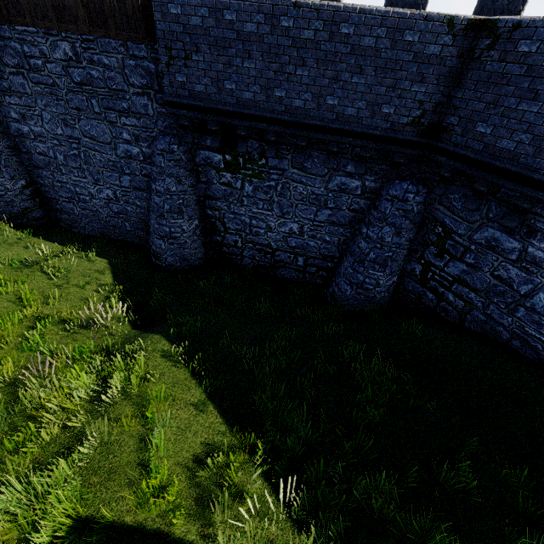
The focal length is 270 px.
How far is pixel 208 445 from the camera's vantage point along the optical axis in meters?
5.31

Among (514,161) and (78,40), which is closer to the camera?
(514,161)

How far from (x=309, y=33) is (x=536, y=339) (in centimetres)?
976

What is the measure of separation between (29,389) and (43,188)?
11.2 m

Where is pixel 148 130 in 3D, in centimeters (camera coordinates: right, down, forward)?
(-452, -517, 994)

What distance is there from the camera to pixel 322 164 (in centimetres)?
912

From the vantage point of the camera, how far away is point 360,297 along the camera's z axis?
9781mm

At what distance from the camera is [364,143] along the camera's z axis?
8.08 m

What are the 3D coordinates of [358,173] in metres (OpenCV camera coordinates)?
(2.80, -3.19, 8.84)

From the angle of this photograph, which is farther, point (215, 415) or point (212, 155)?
point (212, 155)

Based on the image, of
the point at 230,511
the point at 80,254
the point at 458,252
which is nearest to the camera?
the point at 230,511

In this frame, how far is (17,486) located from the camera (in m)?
4.25

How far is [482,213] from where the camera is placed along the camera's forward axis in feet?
24.2

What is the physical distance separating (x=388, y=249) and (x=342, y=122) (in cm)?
414

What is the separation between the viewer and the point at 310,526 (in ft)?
14.6

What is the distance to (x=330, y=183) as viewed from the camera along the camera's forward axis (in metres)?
9.43

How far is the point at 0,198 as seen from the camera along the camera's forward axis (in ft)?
39.7

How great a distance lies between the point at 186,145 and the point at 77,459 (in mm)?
9386

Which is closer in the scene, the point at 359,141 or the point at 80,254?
the point at 359,141

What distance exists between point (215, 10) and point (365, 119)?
4837mm

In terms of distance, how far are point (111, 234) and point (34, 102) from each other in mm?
5709

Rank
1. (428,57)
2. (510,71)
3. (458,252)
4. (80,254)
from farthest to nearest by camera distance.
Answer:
(80,254) → (458,252) → (428,57) → (510,71)

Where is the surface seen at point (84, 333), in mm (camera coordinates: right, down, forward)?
(-5679, 1867, 8242)
